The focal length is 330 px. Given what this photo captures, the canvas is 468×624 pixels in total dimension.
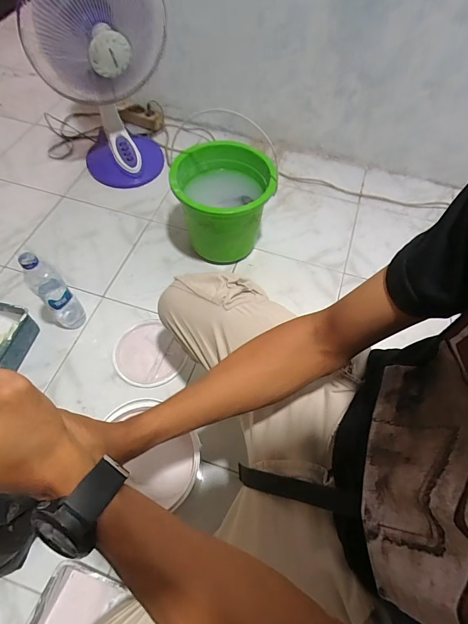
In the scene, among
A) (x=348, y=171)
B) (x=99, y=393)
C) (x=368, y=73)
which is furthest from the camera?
(x=348, y=171)

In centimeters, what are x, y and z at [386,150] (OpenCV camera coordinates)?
(51.8, -54.7, 117.3)

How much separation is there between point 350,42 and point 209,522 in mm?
1278

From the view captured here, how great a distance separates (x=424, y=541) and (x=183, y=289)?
489 mm

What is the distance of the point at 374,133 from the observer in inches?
45.61

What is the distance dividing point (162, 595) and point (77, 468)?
0.336ft

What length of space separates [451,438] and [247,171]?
2.694 feet

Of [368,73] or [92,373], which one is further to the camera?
[368,73]

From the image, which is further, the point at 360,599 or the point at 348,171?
the point at 348,171

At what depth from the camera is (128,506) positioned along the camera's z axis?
9.06 inches

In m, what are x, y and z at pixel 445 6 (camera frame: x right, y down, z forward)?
(0.532, -0.764, 0.890)

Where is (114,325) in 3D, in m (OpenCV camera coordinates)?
(-0.309, 0.037, 0.863)

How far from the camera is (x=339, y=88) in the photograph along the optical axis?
43.42 inches

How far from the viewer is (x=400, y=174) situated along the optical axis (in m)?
1.212

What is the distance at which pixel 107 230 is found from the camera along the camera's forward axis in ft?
3.432

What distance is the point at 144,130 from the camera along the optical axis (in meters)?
1.342

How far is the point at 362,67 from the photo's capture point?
1.052m

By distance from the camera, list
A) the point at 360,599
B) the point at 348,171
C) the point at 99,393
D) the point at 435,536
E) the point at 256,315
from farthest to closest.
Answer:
the point at 348,171, the point at 99,393, the point at 256,315, the point at 360,599, the point at 435,536

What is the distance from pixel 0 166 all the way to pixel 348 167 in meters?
1.207

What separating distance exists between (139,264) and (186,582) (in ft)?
2.804

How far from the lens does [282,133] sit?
1.256 m

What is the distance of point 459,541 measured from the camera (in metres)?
0.226

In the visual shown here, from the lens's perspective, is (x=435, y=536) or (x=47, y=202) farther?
(x=47, y=202)
